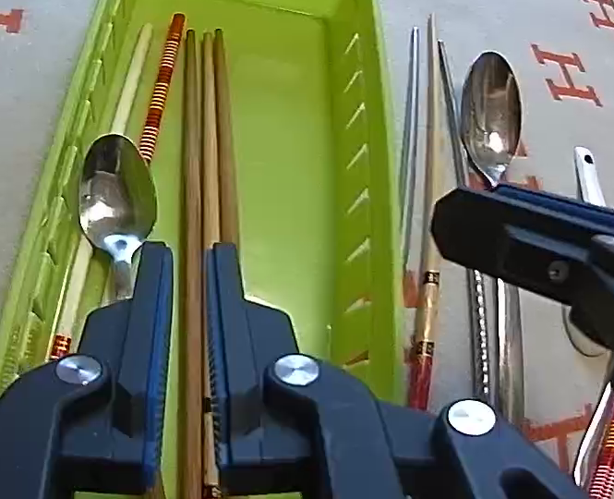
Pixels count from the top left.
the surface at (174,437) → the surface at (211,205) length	9 cm
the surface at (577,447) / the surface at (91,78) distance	26 cm
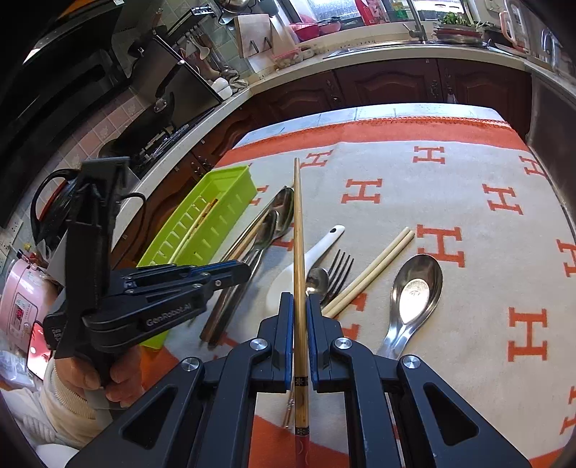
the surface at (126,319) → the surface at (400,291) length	19 cm
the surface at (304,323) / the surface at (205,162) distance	66 cm
